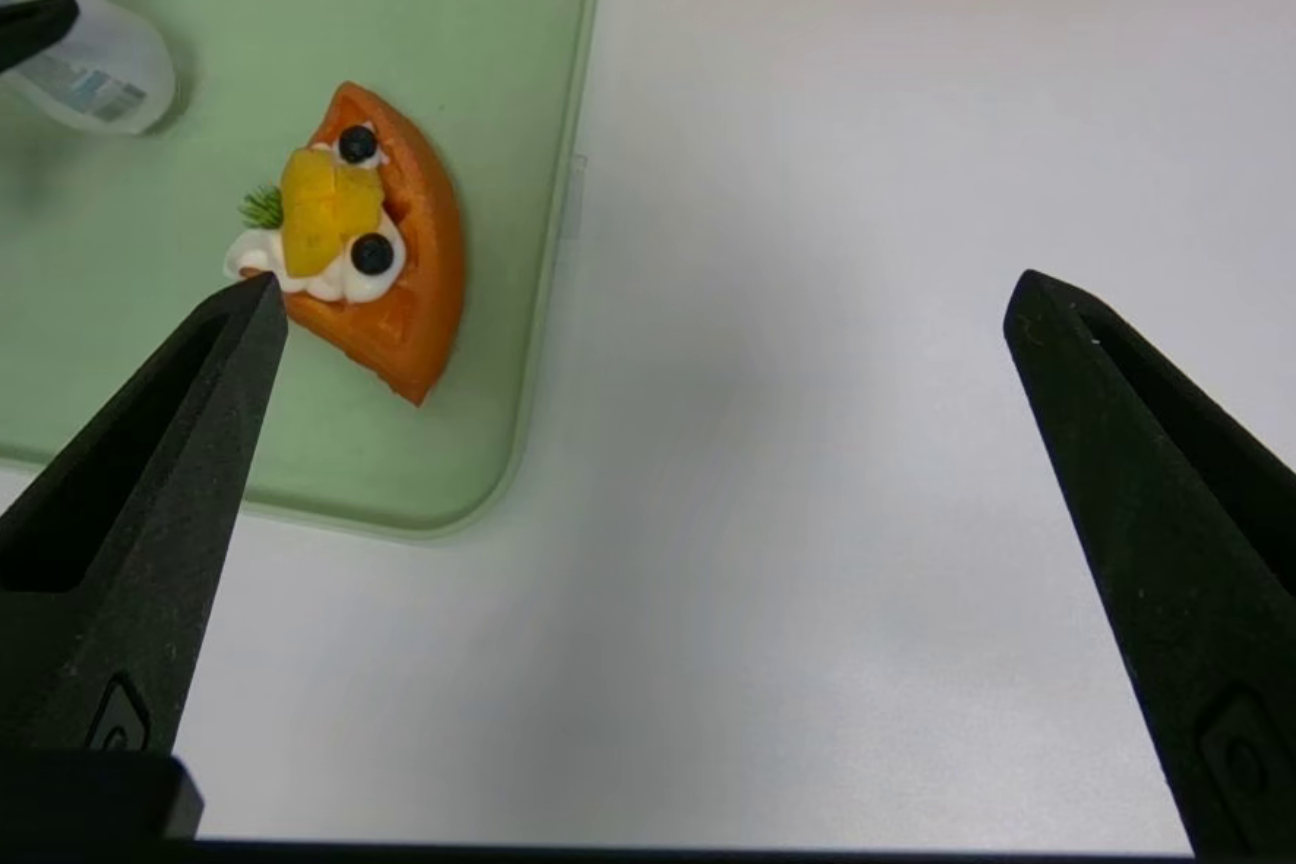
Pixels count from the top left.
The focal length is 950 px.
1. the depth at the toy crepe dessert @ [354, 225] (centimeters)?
The toy crepe dessert @ [354, 225] sits about 29.5 cm away.
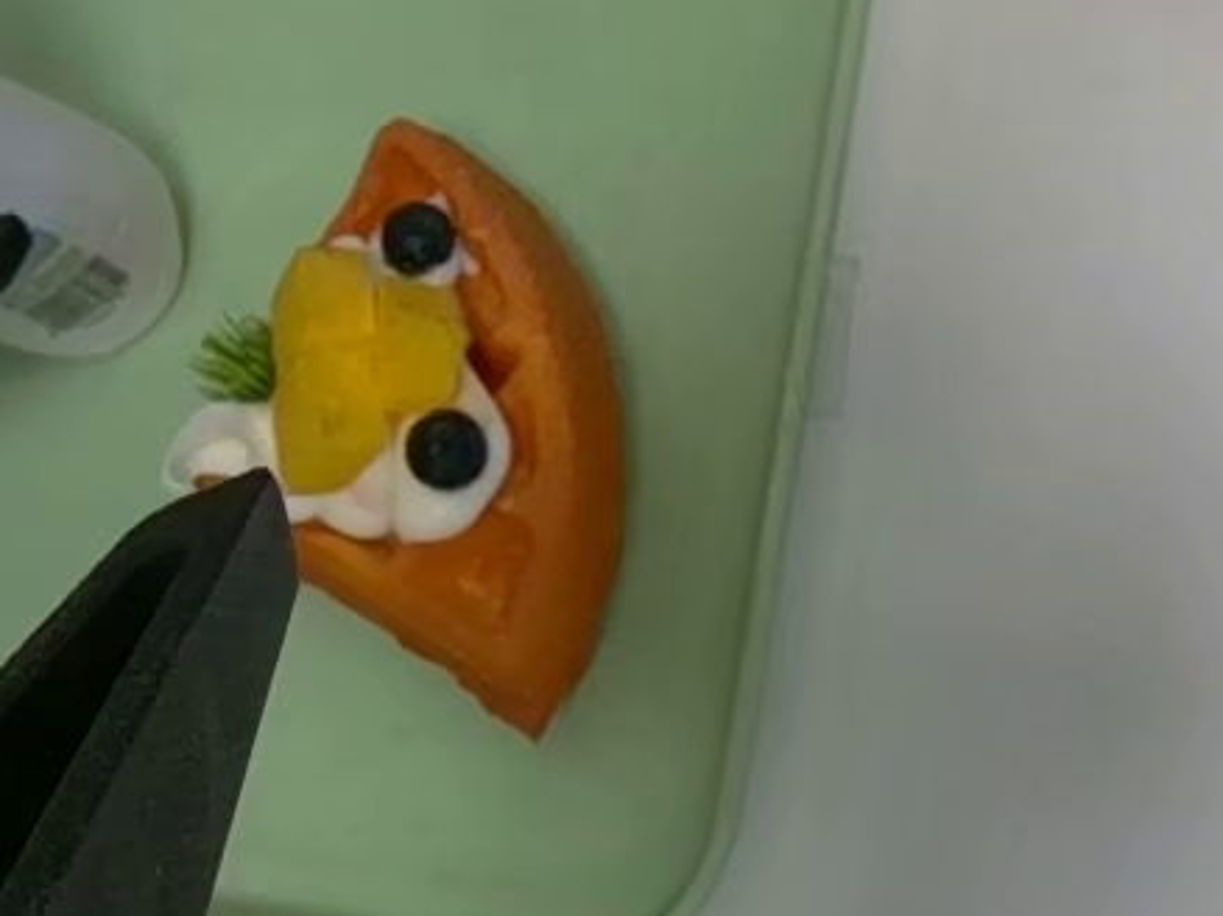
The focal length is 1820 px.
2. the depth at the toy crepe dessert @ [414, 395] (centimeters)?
The toy crepe dessert @ [414, 395] sits about 29.4 cm away.
